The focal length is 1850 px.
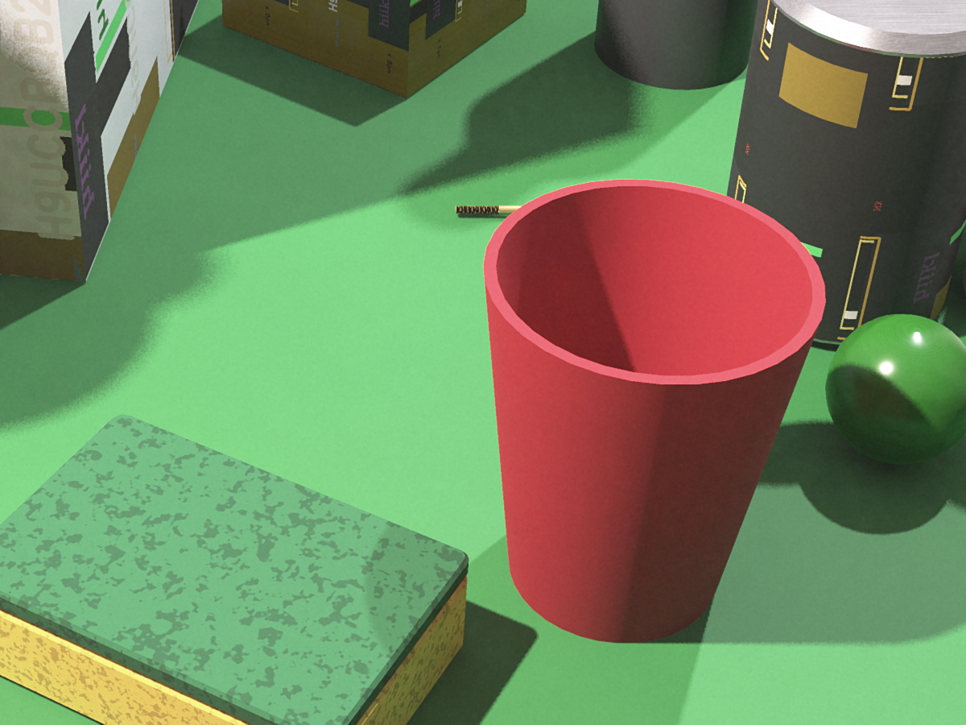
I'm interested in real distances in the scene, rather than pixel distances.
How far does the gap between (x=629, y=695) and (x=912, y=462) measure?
0.118 metres

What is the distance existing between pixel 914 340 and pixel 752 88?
0.093 metres

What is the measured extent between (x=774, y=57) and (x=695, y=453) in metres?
0.157

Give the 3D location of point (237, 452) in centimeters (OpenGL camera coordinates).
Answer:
(-7.0, -2.5, -52.2)

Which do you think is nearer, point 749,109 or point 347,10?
point 749,109

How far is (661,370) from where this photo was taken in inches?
19.31

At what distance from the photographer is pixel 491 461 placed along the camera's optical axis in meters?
0.525

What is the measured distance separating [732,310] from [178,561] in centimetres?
15.2

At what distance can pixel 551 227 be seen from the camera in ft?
1.512

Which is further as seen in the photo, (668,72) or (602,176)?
(668,72)

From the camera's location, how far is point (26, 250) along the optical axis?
1.877 feet

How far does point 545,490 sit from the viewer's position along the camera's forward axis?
1.454 ft

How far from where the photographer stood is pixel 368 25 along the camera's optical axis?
0.666 meters

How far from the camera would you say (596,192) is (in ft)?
1.517

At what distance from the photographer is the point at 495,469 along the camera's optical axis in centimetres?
52.3

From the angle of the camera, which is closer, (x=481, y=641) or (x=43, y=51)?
(x=481, y=641)

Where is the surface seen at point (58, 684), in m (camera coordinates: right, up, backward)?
(-0.102, -0.077, -0.442)
